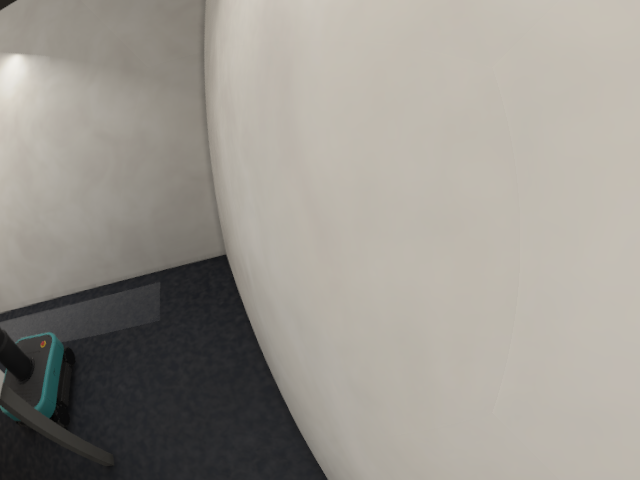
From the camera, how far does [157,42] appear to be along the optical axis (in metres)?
0.983

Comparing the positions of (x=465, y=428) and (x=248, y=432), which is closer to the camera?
(x=465, y=428)

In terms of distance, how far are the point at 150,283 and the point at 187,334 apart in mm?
640

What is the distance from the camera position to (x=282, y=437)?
86.8 cm

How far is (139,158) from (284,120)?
62.79 inches

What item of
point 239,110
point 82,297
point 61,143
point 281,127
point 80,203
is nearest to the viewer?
point 281,127

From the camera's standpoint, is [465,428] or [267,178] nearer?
[465,428]

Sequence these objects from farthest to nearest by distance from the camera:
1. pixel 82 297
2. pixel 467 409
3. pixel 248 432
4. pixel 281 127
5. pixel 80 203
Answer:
pixel 82 297 > pixel 80 203 > pixel 248 432 > pixel 281 127 > pixel 467 409

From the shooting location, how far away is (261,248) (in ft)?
1.677

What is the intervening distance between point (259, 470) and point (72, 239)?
190.7 centimetres

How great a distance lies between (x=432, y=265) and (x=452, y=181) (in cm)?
4.4

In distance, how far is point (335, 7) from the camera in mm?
125

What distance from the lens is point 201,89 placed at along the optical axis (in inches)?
50.76

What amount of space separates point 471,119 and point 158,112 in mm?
1733

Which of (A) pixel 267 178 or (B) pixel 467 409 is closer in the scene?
(B) pixel 467 409

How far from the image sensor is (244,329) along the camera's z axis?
1375 millimetres

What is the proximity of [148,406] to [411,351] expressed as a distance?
1.387m

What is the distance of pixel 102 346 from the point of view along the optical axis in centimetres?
109.0

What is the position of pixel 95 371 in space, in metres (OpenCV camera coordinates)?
(-1.313, 0.769, 0.936)

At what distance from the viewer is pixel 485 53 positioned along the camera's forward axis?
6.3 centimetres

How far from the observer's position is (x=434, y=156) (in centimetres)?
10.3

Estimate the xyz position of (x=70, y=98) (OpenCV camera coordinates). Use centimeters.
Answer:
(-153.5, -87.0, 84.6)

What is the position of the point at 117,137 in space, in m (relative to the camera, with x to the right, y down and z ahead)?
(-1.274, -0.645, 1.159)
